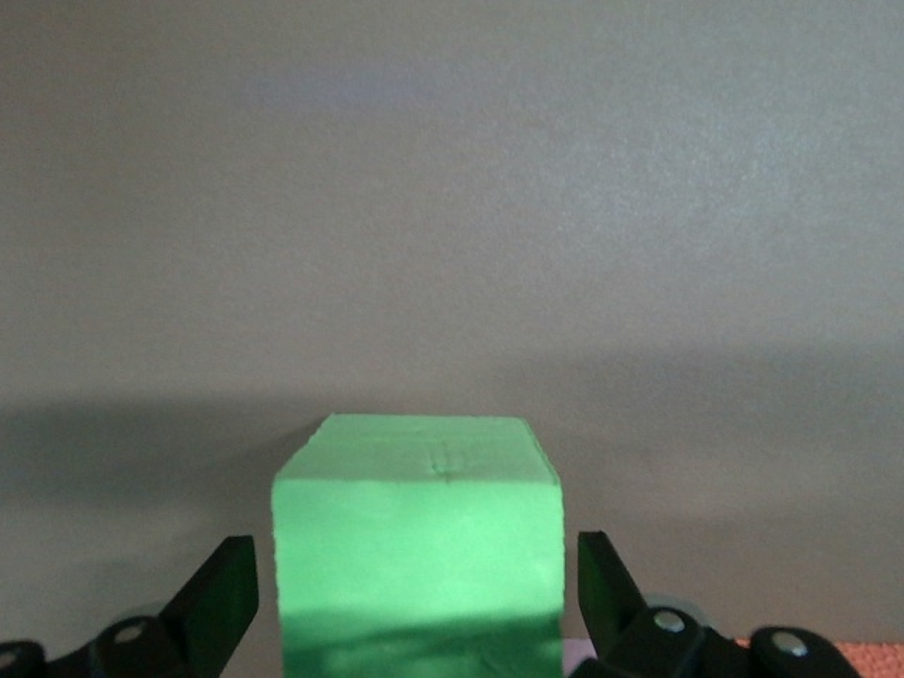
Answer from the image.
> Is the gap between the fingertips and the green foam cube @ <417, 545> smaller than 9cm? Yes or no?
Yes
